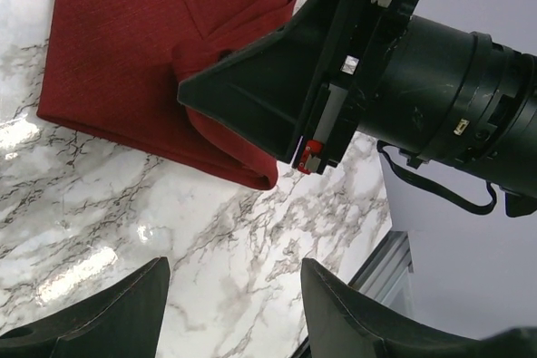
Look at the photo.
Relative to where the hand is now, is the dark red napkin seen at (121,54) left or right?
left
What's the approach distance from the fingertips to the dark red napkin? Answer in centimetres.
18.2
